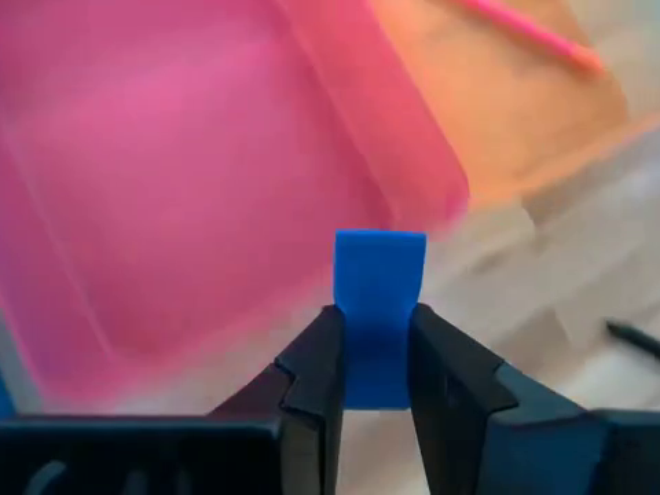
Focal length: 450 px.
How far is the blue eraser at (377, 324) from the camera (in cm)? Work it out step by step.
True size ≈ 4.0 cm
Edges: (375, 408), (380, 231)
Size in the image = √((380 - 375)² + (408 - 231)²) = 177 px
Distance = focal length × true size / size in the image = 450 × 4.0 / 177 = 10.2 cm
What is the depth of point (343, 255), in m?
0.094
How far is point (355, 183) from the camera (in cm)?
26.0
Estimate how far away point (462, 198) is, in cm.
20.0
